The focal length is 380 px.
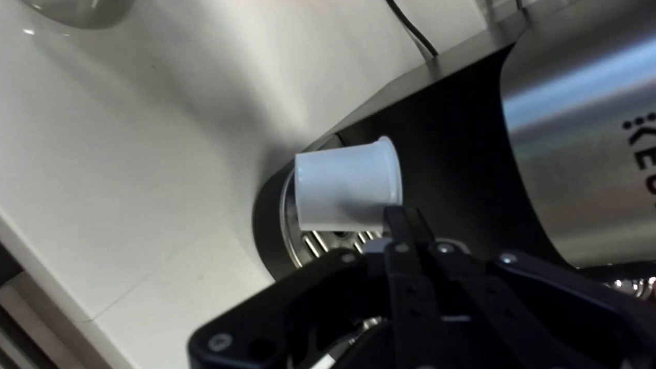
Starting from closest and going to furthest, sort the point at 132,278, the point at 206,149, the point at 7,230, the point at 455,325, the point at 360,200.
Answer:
the point at 455,325 < the point at 360,200 < the point at 7,230 < the point at 132,278 < the point at 206,149

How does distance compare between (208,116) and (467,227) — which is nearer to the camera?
(208,116)

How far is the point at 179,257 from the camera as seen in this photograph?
10.20 inches

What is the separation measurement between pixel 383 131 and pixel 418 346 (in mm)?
262

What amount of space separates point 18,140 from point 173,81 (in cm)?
11.0

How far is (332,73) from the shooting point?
1.460ft

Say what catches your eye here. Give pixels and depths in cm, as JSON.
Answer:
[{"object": "coffeemaker", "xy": [267, 222], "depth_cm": 29.3}, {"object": "white coffee pod", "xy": [348, 188], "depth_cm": 17.3}]

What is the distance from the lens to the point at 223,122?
12.39 inches

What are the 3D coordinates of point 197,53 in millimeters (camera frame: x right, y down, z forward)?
(-107, -108, 314)

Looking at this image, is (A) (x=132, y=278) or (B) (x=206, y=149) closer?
(A) (x=132, y=278)

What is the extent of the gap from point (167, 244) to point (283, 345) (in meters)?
0.195

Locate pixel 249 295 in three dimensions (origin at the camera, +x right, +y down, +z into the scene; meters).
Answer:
(-0.059, 0.084, 0.289)

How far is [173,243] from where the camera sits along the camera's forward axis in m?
0.259

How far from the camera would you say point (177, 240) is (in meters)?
0.261

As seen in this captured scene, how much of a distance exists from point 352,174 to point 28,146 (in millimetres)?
185

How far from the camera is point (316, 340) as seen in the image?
11.1cm

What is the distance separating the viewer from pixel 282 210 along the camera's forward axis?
0.283 meters

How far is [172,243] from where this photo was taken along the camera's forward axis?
0.258 m
